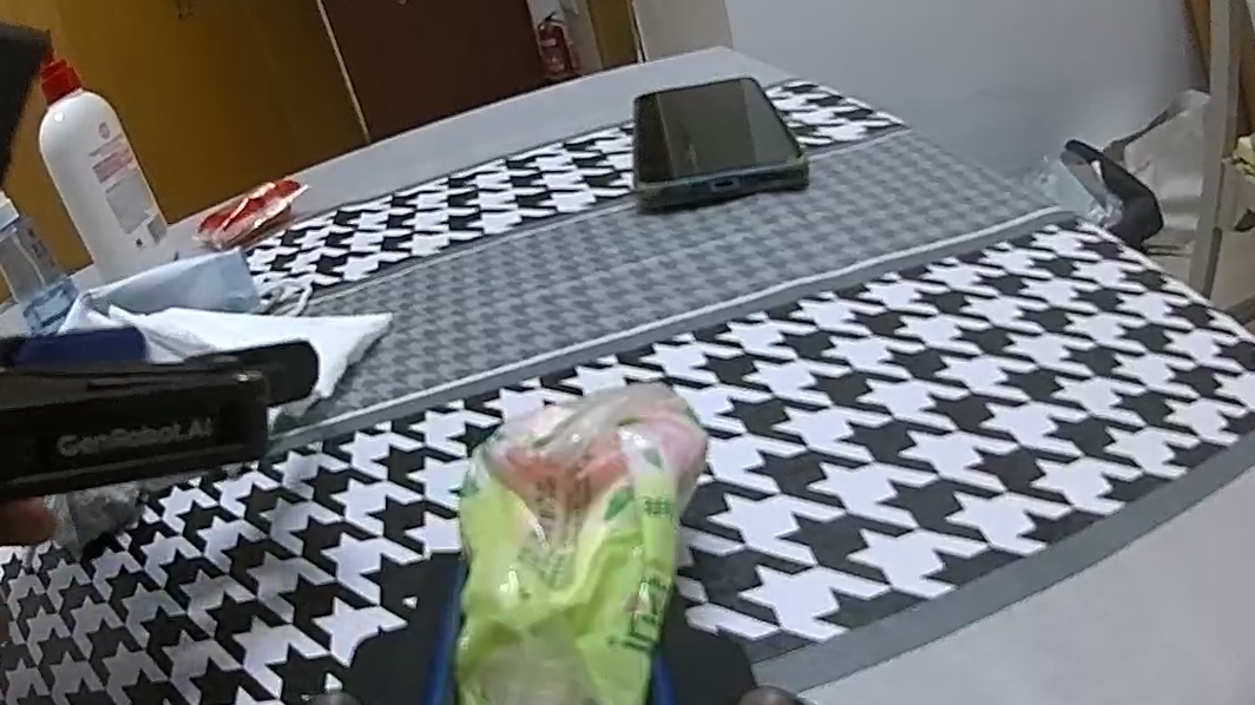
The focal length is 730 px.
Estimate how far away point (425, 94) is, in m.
3.701
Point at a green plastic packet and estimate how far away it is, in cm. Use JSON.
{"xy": [575, 498], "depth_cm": 11.4}
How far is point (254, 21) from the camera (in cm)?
232.8
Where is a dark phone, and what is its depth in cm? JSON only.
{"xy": [718, 140], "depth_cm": 32.5}
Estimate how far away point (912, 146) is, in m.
0.296
